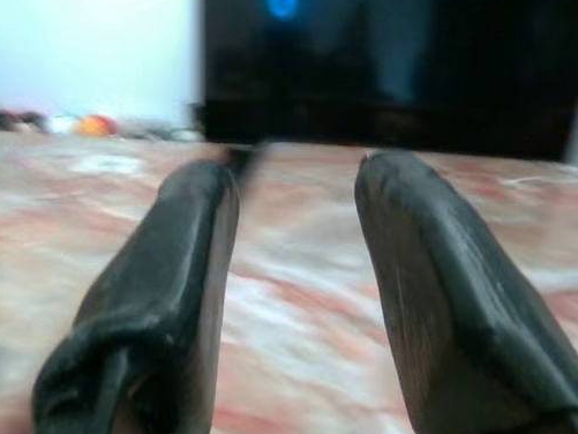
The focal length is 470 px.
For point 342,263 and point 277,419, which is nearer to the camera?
point 277,419

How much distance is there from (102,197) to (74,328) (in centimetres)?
63.2

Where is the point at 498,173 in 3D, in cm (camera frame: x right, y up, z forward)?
(40.5, 8.4, 90.6)

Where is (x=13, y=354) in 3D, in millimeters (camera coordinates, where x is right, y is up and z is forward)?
(-193, -96, 319)

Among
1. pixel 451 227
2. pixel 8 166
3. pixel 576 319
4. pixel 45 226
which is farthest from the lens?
pixel 8 166

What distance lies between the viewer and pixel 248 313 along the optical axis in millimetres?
376

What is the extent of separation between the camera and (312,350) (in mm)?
333

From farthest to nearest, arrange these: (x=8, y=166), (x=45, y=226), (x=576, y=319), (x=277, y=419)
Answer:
(x=8, y=166), (x=45, y=226), (x=576, y=319), (x=277, y=419)

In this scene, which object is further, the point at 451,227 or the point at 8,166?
the point at 8,166

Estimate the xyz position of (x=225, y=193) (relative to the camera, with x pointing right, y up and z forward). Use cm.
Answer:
(-1.2, 0.4, 8.4)

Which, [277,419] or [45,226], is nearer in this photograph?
[277,419]

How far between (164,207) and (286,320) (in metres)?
0.307

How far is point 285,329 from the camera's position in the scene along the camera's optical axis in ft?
1.168

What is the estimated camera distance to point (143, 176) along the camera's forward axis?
779mm

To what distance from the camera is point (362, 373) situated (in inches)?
12.25

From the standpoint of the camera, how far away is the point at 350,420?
0.886 feet

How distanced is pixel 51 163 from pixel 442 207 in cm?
88.9

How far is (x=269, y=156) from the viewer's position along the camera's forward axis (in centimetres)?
90.4

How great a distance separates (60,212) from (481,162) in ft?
2.562

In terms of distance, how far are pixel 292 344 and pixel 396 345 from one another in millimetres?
265

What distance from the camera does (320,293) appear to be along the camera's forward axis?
0.408m

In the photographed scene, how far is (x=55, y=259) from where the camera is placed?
467 millimetres

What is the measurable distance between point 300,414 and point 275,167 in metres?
0.600
